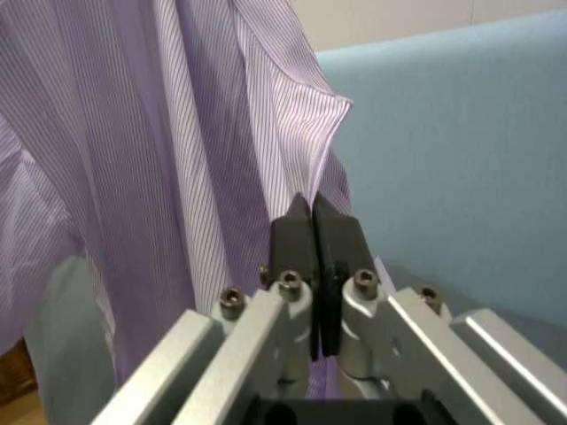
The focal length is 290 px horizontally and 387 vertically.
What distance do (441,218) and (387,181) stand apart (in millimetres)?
125

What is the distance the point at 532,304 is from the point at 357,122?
1.369ft

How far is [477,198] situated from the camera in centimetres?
52.4

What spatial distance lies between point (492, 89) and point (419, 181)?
169mm

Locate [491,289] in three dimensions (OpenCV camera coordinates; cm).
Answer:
(39.5, 10.6, 53.3)

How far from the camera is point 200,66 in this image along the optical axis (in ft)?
0.566

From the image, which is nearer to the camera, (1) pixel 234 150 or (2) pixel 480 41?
(1) pixel 234 150

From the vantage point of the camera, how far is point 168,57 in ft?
0.500

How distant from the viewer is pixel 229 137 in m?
0.181

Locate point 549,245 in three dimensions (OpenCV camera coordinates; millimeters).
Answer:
(439, 40, 464)

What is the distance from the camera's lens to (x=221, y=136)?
182 mm

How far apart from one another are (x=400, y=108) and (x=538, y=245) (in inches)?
11.69

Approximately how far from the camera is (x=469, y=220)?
53.9 cm

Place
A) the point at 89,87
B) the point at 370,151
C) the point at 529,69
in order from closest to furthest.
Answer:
1. the point at 89,87
2. the point at 529,69
3. the point at 370,151

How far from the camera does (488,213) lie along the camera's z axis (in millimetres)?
516

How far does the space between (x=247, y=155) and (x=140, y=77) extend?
6.9cm

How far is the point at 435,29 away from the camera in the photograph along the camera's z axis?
22.39 inches

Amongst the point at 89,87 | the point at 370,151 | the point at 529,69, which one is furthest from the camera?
the point at 370,151

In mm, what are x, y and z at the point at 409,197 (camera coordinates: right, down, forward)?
(277, -26, 612)

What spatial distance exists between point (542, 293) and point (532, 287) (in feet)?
0.045

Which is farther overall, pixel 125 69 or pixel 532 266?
pixel 532 266

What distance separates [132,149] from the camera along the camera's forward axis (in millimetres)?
164

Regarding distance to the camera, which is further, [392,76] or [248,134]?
[392,76]
